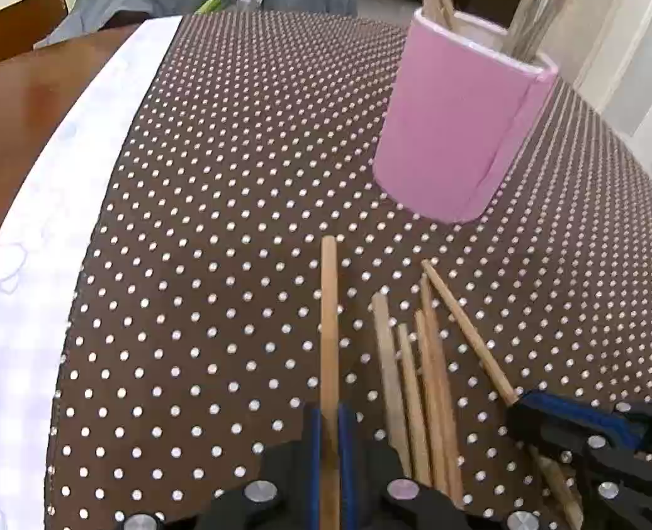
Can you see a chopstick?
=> yes
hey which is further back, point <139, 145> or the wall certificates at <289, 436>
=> I can't spot any wall certificates.
